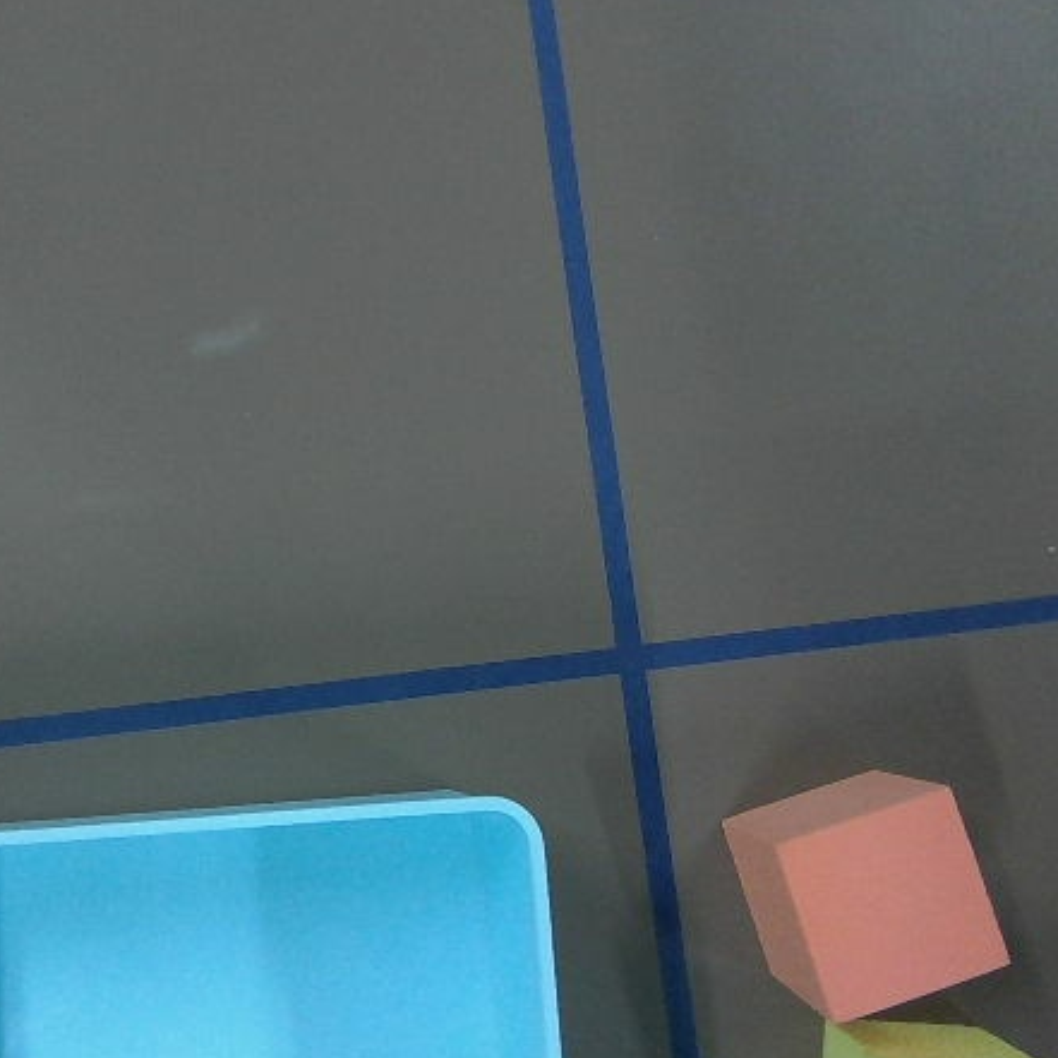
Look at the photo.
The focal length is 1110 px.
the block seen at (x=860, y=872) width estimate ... 79 mm.
